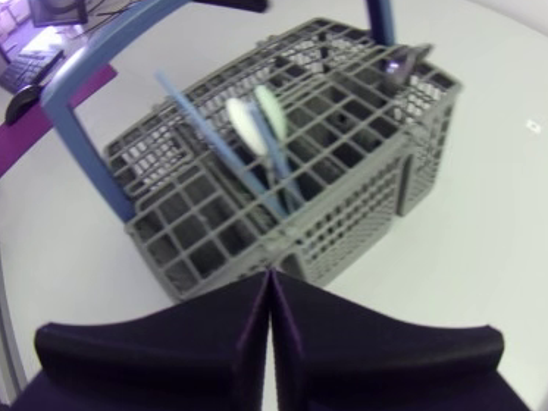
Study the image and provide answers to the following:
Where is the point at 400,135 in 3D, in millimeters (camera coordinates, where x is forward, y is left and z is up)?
(179, -72, 39)

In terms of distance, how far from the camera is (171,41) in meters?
0.557

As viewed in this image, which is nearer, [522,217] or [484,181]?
[522,217]

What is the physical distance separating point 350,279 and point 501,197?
0.540ft

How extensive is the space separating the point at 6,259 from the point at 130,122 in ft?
0.901

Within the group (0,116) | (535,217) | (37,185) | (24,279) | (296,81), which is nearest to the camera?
(296,81)

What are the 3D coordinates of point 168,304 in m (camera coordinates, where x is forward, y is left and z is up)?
(0.279, 0.094, -0.089)

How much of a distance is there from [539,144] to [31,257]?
62.3 cm

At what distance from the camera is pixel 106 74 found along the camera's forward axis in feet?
1.813

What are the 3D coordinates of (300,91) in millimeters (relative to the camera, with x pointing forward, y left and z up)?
(208, -17, 74)

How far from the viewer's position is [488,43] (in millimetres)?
378

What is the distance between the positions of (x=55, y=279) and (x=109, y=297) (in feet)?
0.307

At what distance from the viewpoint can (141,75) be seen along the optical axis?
1.672 ft

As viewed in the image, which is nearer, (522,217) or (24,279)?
(522,217)

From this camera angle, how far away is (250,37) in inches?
19.50

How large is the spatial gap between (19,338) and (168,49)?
52.4cm

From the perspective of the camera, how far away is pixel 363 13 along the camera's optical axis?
0.472 metres

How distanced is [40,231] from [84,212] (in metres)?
0.084

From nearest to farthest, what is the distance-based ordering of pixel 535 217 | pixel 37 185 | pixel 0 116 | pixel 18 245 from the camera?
pixel 535 217, pixel 18 245, pixel 37 185, pixel 0 116

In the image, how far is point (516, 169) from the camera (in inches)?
10.60

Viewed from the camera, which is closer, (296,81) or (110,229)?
(296,81)

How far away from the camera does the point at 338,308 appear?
6.5cm

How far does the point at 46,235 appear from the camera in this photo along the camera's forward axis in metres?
0.360
